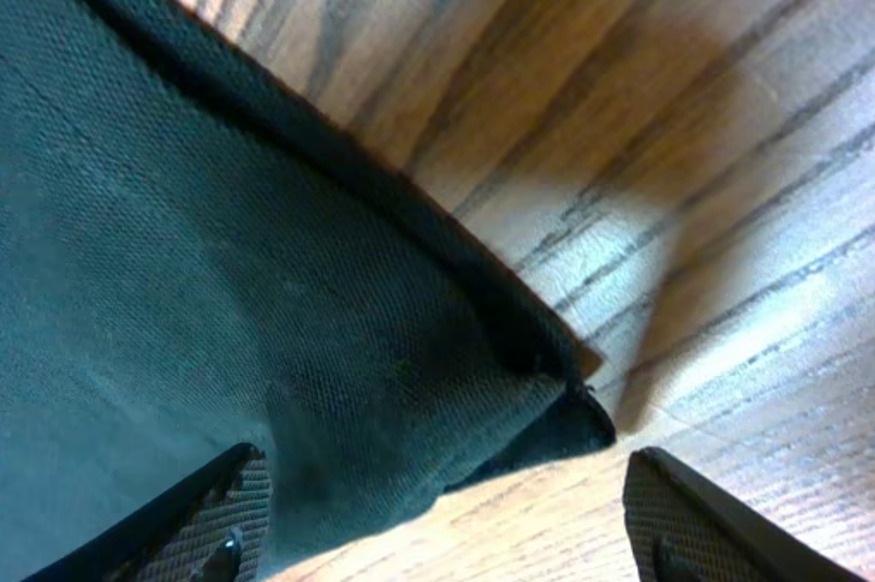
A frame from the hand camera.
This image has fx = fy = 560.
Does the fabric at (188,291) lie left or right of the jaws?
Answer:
Should be left.
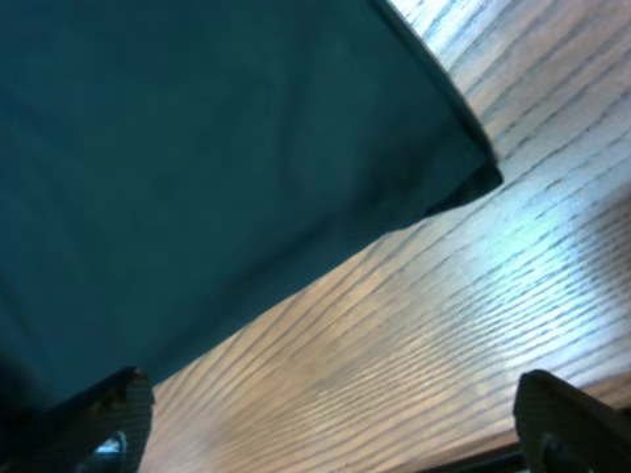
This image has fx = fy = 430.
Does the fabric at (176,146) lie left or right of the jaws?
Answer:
Should be left.
